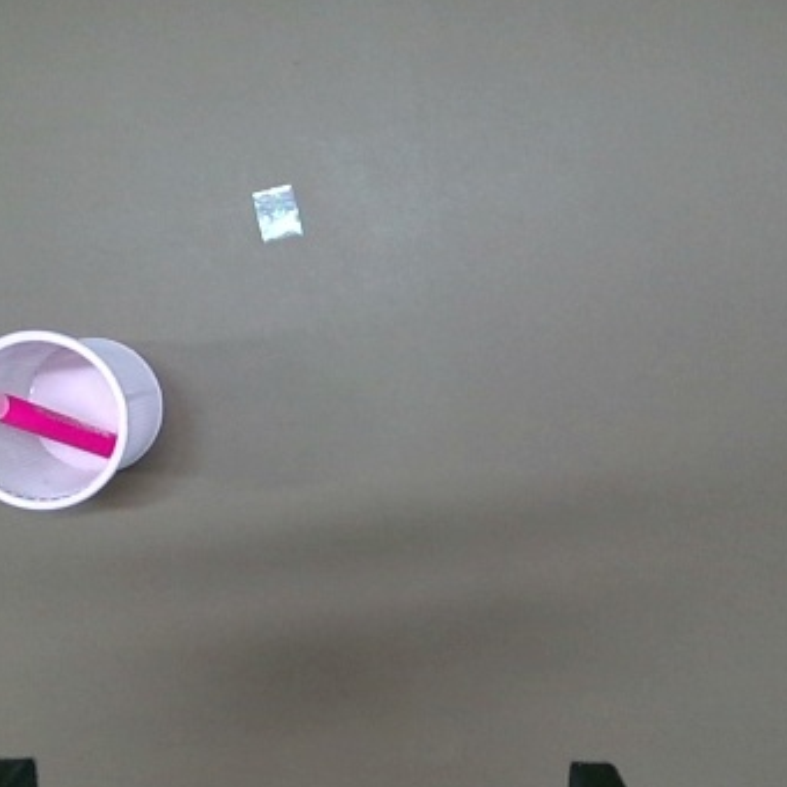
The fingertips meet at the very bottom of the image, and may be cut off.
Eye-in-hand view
The straight-line distance between the gripper tips and the cup is 31.6 cm.
